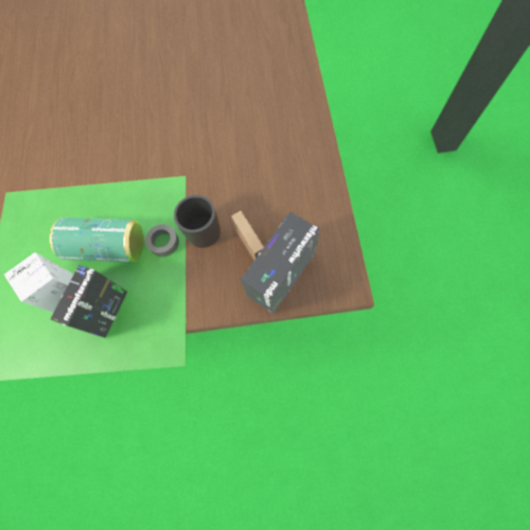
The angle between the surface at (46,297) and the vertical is 0 deg.
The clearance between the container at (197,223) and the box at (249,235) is 2.1 cm.
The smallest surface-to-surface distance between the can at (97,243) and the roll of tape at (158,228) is 0.7 cm.
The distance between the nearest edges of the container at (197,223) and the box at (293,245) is 9.2 cm.
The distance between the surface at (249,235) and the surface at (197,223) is 10.8 cm.
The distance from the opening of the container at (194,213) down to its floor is 6.1 cm.
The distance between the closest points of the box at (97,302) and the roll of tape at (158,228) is 7.2 cm.
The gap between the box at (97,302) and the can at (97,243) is 3.2 cm.
